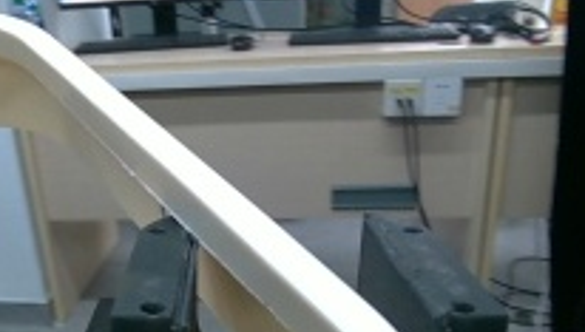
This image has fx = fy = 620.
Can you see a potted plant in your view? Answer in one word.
No
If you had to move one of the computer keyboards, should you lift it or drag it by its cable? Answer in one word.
Lift
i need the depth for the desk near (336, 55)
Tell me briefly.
From where the picture was taken, the desk near (336, 55) is about 151 cm away.
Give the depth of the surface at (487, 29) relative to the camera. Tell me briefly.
Measured from the camera, the surface at (487, 29) is 159 cm away.
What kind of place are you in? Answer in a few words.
An office or computer lab
